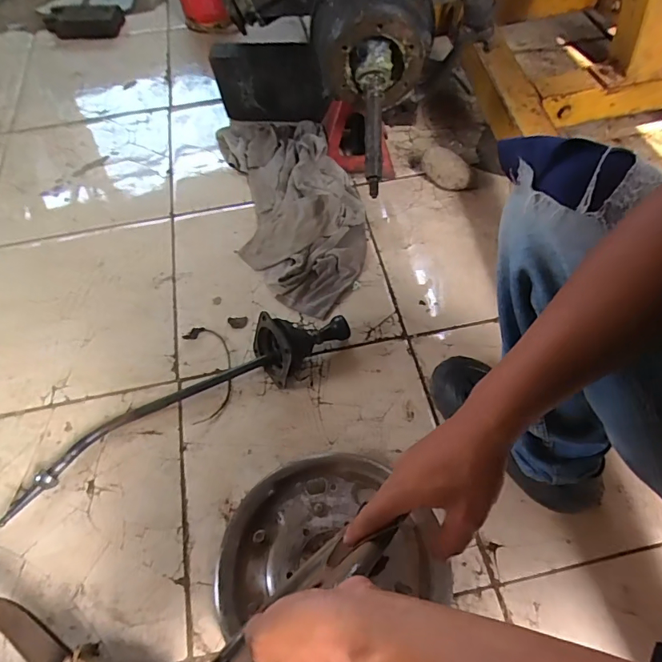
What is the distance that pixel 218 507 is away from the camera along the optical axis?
0.653 meters

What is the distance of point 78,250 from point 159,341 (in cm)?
28.7

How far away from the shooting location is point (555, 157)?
38.6 centimetres

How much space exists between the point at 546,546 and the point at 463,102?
3.216ft

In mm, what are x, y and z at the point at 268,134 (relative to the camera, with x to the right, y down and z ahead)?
(-138, -434, 1022)

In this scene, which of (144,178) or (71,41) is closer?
(144,178)

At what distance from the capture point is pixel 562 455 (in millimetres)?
543

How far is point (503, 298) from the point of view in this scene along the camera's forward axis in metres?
0.459

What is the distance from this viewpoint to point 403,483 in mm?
334

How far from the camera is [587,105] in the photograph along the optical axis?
843 millimetres

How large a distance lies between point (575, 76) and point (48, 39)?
4.218 feet

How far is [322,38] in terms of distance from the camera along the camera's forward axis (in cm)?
65.7

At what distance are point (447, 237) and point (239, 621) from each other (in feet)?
2.430

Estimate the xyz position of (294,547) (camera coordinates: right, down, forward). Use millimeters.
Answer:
(-49, 293, 603)

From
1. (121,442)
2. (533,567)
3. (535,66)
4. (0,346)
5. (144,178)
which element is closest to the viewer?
(533,567)

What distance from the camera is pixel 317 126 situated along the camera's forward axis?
99.3 centimetres

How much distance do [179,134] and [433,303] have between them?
71.7cm

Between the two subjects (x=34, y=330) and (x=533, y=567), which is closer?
(x=533, y=567)

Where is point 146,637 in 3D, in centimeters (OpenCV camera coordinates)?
(-23.6, 39.2, 56.8)

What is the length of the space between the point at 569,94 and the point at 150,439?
3.072ft

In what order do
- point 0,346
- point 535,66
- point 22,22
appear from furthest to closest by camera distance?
point 22,22
point 535,66
point 0,346

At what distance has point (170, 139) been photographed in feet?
3.486

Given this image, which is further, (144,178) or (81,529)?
(144,178)
